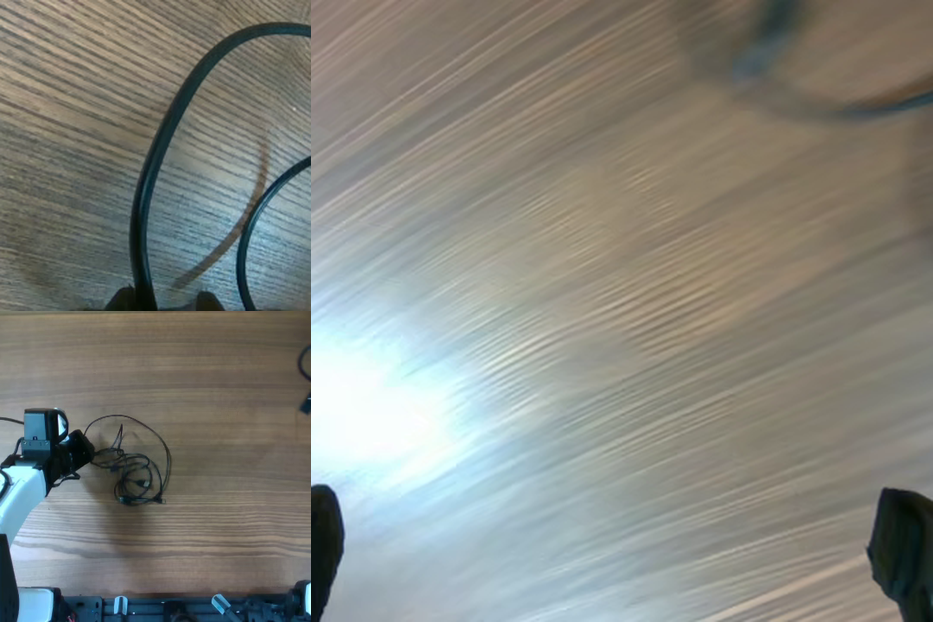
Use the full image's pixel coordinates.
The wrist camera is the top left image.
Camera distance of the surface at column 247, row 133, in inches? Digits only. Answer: 6.7
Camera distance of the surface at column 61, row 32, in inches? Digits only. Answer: 5.2
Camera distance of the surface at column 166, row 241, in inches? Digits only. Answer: 6.2
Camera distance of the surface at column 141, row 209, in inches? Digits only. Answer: 5.7
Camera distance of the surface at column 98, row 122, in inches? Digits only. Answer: 5.5
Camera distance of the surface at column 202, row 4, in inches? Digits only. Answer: 6.0
